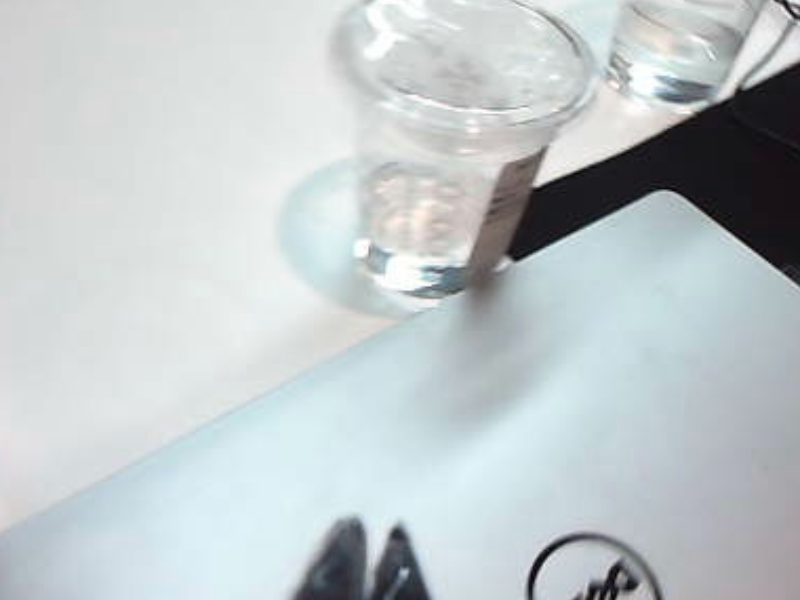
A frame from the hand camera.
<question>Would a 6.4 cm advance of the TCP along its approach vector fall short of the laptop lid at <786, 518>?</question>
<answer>Yes.</answer>
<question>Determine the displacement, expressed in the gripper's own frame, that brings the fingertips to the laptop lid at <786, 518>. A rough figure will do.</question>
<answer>11 cm to the right, 16 cm down and 15 cm forward.</answer>
